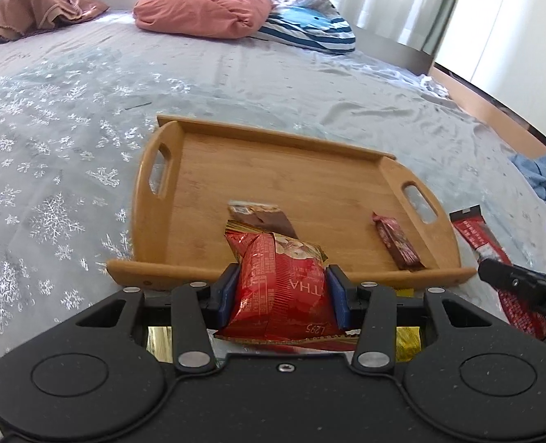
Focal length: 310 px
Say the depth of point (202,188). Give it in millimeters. 328 mm.
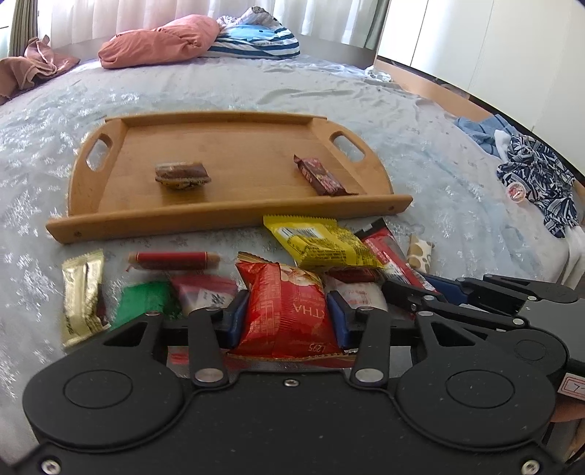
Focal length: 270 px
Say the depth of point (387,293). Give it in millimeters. 193 mm.
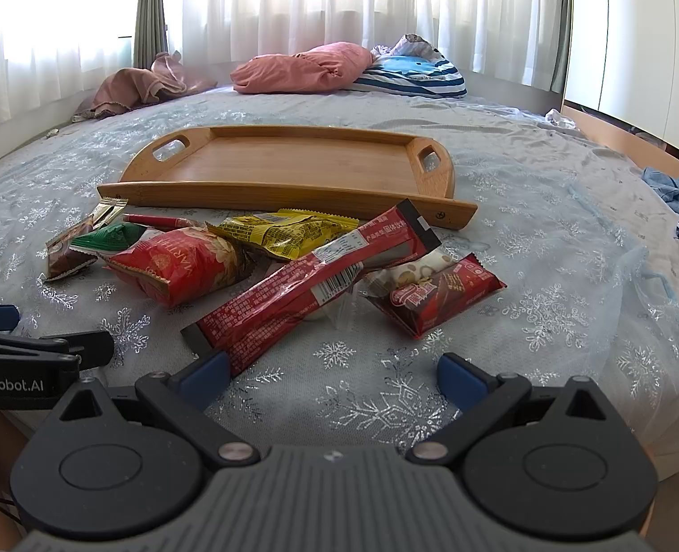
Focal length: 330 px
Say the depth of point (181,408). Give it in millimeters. 68 mm.
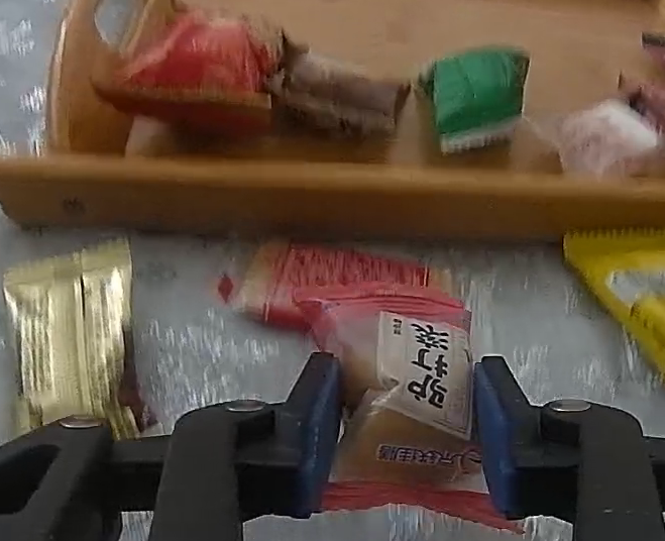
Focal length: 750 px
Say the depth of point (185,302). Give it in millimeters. 229 mm.
